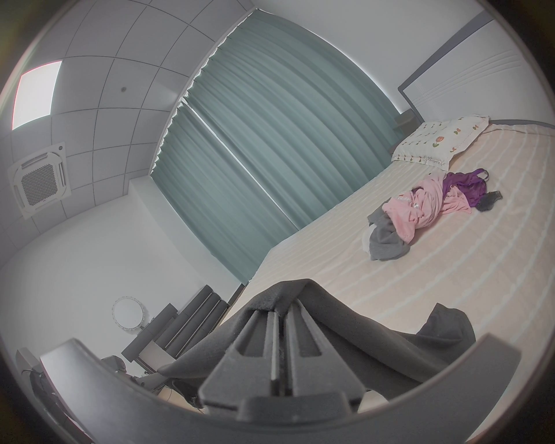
<question>Give me the range from the camera to pixel x=358, y=249. Give it in feet. No need to be exact.</question>
<answer>2 ft.</answer>
<question>Say the depth of pixel x=216, y=273. Give it in feet. No need to be exact.</question>
<answer>8 ft.</answer>
<question>What's the length of the vector from pixel x=224, y=255 to pixel x=357, y=173, in feet? No need to be exact.</question>
<answer>8 ft.</answer>
<question>Could you check if pixel x=357, y=173 is closer to the camera than 3.2 ft? True or false?</question>
<answer>False.</answer>
<question>Guess how far pixel x=224, y=255 is from the lens. Give it in feet. No need to be exact.</question>
<answer>8 ft.</answer>
<question>I want to know how far pixel x=204, y=232 is from the camera. Give it in feet. No need to be exact.</question>
<answer>8 ft.</answer>
